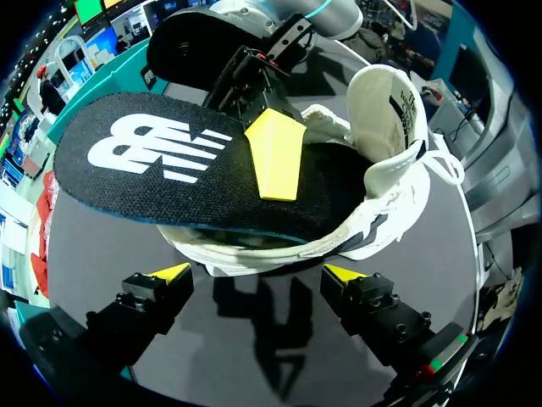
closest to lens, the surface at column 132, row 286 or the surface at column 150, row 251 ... the surface at column 132, row 286
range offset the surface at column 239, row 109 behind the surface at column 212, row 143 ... 1.6 inches
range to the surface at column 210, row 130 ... 2.8 inches
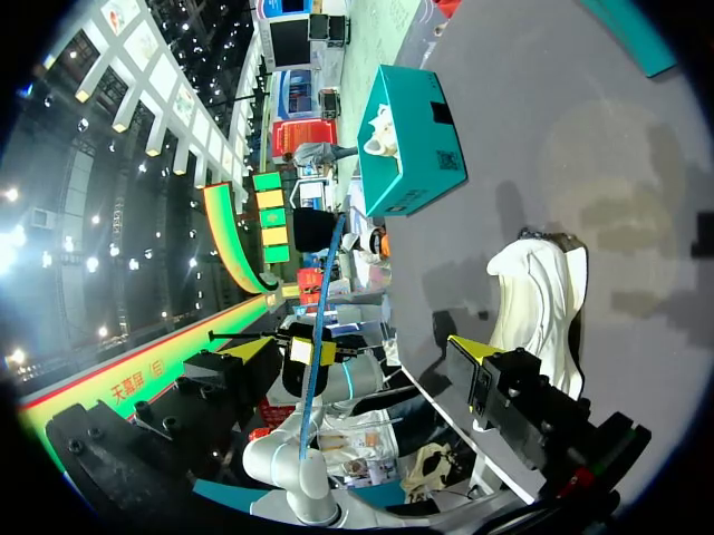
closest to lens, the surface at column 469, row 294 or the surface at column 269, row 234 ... the surface at column 469, row 294
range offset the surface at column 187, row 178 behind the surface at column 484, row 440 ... 214.3 inches
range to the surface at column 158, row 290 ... 182.3 inches
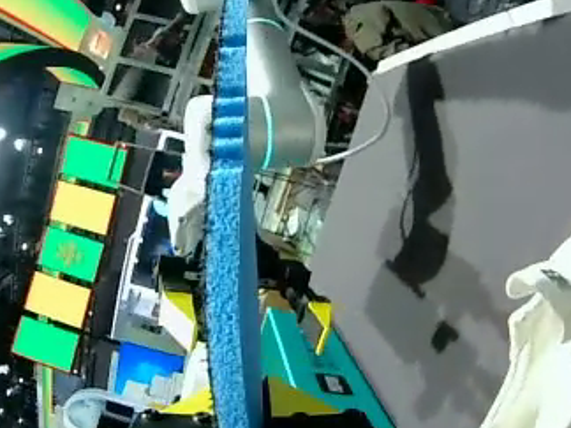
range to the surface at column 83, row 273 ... 251.5 inches
